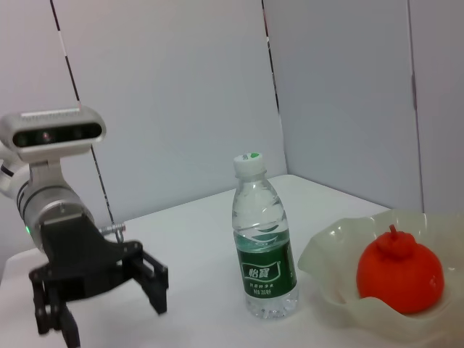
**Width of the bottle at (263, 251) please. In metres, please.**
About 0.058 m, judging by the image.

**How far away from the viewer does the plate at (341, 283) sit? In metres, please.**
Its depth is about 0.496 m.

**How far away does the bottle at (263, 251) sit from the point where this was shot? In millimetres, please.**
Its depth is about 449 mm.

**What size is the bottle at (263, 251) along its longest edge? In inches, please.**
Approximately 7.1 in.

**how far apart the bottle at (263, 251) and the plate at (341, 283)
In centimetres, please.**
Approximately 11.0 cm.

